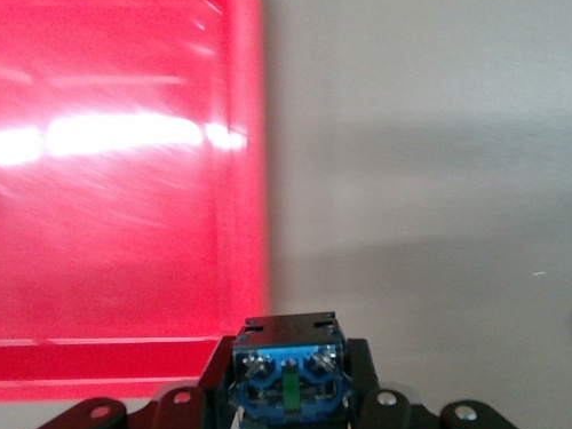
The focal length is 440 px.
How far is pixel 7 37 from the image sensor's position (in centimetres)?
27.3

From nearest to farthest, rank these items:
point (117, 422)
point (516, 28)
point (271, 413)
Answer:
point (117, 422)
point (271, 413)
point (516, 28)

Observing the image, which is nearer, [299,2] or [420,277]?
[299,2]

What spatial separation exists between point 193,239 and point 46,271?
97 mm

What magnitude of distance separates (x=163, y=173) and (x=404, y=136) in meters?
0.154

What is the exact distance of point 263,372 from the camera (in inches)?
5.41

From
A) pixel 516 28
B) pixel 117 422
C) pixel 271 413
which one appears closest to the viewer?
pixel 117 422

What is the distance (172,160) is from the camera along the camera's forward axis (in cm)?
28.3

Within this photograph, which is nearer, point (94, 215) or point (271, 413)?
point (271, 413)

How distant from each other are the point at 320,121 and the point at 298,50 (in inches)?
1.78

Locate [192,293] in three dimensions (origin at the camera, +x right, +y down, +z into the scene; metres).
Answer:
(-0.060, 0.052, 0.296)

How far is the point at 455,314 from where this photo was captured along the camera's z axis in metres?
0.298

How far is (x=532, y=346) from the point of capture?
30.1 cm

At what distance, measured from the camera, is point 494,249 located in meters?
0.290

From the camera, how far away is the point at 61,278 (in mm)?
296

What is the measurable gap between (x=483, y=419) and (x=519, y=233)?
0.716ft

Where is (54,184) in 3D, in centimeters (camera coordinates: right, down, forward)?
(-14.4, -1.9, 28.7)

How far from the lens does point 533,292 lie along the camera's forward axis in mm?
294

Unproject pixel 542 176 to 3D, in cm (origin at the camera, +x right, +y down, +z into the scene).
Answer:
(17.1, -2.5, 28.2)

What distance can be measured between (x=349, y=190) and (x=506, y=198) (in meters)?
0.106

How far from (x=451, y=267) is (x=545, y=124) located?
4.42 inches

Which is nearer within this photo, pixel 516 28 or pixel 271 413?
pixel 271 413

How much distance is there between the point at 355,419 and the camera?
0.391ft
